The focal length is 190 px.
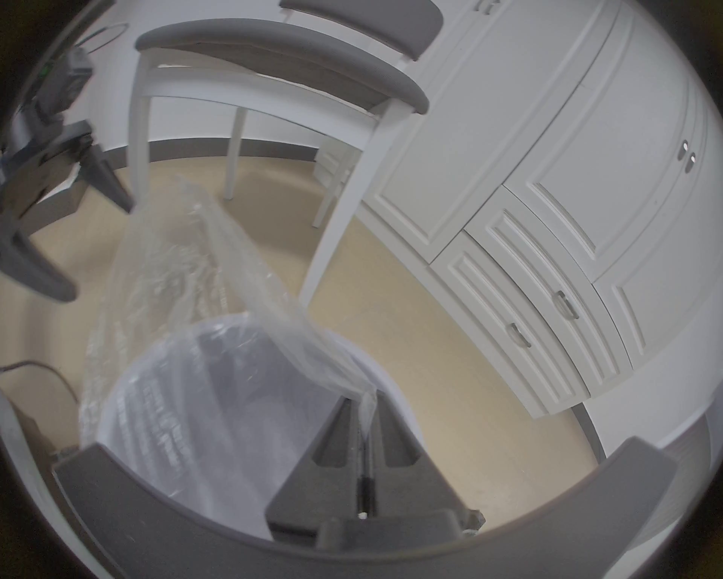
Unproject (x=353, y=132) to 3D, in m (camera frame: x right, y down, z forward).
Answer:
(-0.009, -0.171, 0.178)

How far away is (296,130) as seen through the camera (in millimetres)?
862

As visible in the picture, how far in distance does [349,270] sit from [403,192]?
0.359 meters

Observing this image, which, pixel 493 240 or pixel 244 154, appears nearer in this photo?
pixel 493 240

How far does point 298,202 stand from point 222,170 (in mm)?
377

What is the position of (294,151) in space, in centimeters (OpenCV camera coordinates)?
(-39.4, -80.6, 96.0)

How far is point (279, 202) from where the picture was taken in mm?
664

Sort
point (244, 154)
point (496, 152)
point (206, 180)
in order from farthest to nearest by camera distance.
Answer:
point (244, 154) → point (206, 180) → point (496, 152)

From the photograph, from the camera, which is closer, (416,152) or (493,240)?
(493,240)

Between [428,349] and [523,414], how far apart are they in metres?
0.543

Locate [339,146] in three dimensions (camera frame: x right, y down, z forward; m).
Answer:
(-0.106, -0.671, 0.786)

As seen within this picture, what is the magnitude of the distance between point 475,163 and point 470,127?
12.0cm

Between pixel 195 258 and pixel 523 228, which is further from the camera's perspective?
pixel 523 228

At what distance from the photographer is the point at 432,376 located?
1.588 feet

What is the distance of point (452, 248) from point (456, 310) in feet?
0.748

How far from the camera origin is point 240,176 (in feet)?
2.163

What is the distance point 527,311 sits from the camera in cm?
50.2

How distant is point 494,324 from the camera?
0.590 meters

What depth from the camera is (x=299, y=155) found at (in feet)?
3.286

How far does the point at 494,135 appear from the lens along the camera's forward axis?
1.335 feet

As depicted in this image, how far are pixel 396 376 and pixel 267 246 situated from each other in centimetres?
47.9

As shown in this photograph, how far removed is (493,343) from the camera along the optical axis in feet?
2.014

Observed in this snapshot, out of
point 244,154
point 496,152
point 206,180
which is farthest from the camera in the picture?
point 244,154
